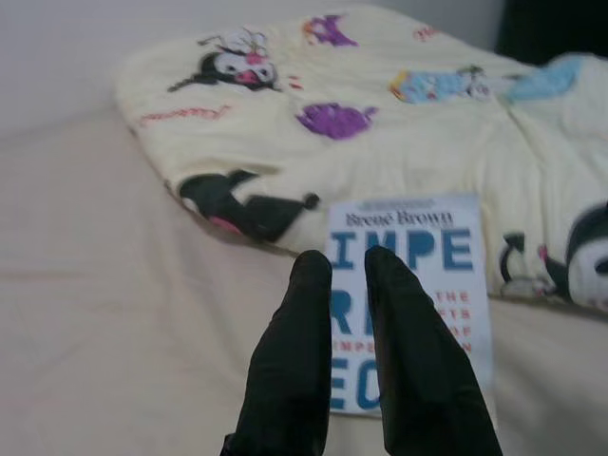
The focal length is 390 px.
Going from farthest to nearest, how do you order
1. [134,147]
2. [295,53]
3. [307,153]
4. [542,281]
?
[295,53], [134,147], [307,153], [542,281]

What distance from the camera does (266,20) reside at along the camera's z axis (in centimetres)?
82.8

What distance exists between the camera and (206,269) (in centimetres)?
43.6

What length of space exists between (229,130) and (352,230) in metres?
0.28

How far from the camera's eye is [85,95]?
0.76 meters

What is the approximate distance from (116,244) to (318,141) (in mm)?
288

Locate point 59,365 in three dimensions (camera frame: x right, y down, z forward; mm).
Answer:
(-235, 130, 367)

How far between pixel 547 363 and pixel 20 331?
504 millimetres

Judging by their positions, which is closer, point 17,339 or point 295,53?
point 17,339

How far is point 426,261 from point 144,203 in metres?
0.38

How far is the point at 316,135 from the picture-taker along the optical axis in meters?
0.53

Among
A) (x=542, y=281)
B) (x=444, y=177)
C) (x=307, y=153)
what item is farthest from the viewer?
(x=307, y=153)

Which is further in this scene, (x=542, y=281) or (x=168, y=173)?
(x=168, y=173)

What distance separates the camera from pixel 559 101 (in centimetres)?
42.6

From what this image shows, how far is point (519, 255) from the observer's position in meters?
0.34

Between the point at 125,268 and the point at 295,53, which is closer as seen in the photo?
the point at 125,268

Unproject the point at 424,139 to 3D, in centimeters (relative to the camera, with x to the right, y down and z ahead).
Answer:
(12.8, -9.8, 42.7)

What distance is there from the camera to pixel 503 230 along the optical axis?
34.9 centimetres

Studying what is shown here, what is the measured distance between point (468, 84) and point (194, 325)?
0.55 meters

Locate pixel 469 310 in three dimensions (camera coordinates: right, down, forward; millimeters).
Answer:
(130, 65, 310)

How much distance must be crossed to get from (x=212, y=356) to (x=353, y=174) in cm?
22.7

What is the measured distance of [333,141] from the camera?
0.52m

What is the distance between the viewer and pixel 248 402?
0.07 m
